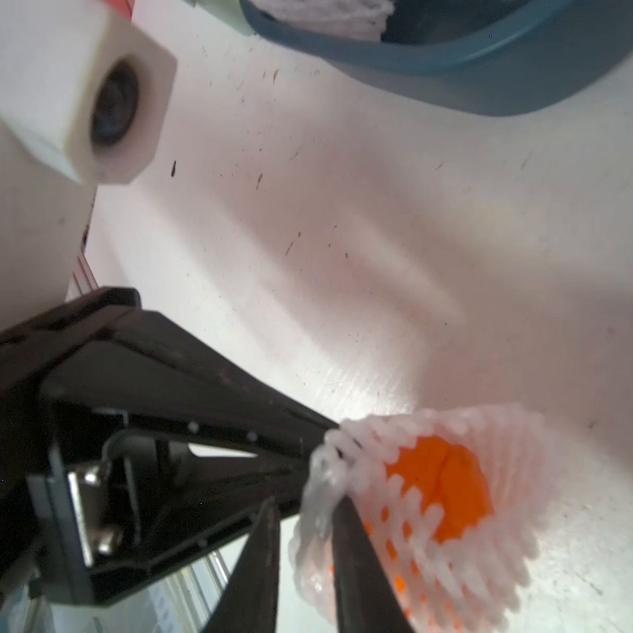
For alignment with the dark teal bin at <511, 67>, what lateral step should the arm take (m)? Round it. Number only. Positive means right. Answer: 0.05
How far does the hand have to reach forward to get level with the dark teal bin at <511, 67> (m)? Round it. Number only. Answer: 0.05
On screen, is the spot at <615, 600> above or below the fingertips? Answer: below
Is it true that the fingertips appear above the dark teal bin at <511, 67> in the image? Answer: no
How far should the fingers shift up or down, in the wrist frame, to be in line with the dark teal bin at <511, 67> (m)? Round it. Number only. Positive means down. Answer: -0.10
